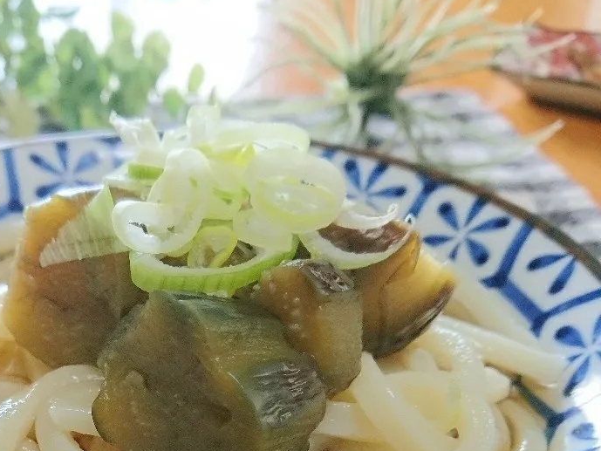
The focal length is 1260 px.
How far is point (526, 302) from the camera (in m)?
0.341
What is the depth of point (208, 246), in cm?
28.4
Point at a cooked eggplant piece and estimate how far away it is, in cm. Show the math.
Location: (208, 396)
Edges: (106, 345), (307, 445)
Size in the image = √((307 − 106)² + (445 − 345)²) = 225 px
Physical size ≈ 4.7 cm
Distance from the camera = focal length × physical size ÷ size in the image = 1260 × 4.7 ÷ 225 = 26.3 cm
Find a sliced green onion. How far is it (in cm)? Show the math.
Location: (203, 275)
Edges: (133, 276), (294, 254)
Size in the image = √((294 − 133)² + (276 − 254)²) = 162 px
Physical size ≈ 3.5 cm
Distance from the camera = focal length × physical size ÷ size in the image = 1260 × 3.5 ÷ 162 = 27.2 cm
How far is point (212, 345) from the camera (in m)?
0.258
